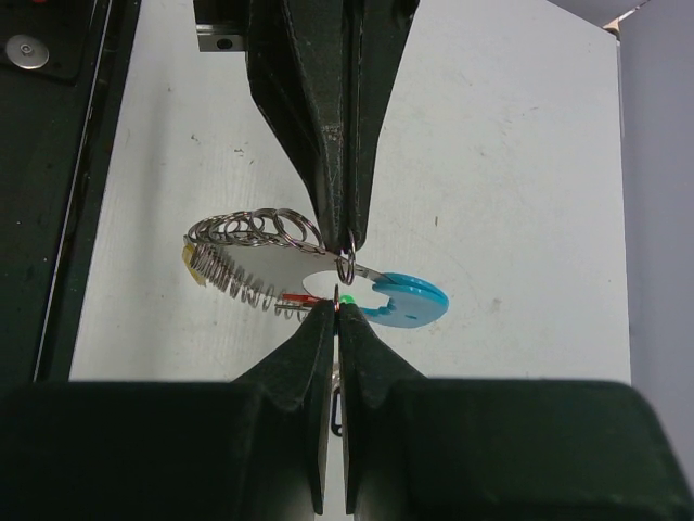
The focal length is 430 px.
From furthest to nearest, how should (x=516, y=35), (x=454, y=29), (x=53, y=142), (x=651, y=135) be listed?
(x=651, y=135), (x=516, y=35), (x=454, y=29), (x=53, y=142)

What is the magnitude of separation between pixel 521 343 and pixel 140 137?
0.49 m

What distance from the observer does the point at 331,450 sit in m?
0.41

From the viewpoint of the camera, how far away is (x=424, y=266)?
493 mm

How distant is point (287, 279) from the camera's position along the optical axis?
172 millimetres

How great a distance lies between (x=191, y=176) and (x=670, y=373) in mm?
669

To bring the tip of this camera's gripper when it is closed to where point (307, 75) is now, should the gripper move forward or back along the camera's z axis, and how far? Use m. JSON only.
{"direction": "back", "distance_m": 0.024}

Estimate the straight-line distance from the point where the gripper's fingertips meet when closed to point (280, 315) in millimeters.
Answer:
272

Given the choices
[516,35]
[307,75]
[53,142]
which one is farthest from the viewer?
[516,35]

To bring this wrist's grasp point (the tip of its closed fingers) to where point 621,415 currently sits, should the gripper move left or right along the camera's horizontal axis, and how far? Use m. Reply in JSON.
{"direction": "right", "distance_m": 0.024}

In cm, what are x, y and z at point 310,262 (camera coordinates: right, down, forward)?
(-1.3, 0.1, 16.5)

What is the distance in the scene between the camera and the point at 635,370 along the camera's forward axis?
0.63m

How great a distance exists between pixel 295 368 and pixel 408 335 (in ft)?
1.30

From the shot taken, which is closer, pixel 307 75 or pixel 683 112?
pixel 307 75

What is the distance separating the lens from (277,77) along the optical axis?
0.15 meters

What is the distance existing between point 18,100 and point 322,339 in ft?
1.27

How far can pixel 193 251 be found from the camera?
17.9 cm

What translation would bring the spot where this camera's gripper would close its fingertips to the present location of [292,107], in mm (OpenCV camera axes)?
(-16, -72, 2)

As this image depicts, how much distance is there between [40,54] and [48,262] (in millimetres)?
175

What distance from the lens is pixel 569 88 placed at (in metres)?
0.65

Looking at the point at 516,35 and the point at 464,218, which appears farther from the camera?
the point at 516,35

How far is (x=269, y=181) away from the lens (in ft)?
1.41

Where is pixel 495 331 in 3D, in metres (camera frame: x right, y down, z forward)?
(0.184, 0.089, 0.522)

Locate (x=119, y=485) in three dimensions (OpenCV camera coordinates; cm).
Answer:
(-1.5, 1.5, 2.8)

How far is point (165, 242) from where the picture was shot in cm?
38.1

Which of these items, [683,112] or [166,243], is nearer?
[166,243]
